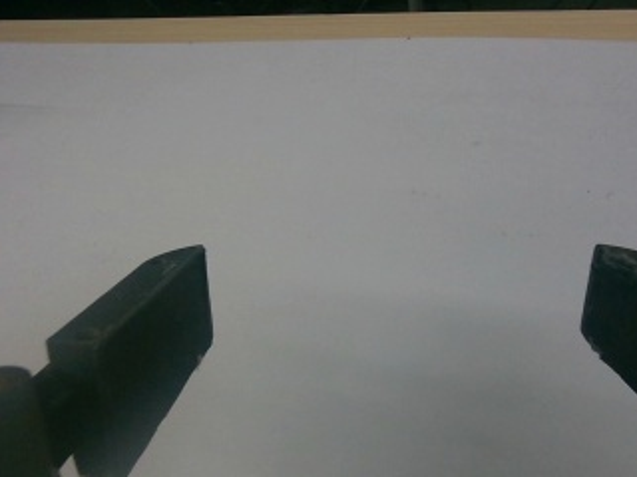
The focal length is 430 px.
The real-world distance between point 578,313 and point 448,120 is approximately 5.5 in.
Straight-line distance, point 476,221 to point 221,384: 5.4 in.
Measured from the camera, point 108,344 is 2.5 in away.
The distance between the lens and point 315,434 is 6.3 in.
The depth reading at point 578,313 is 6.5 in.
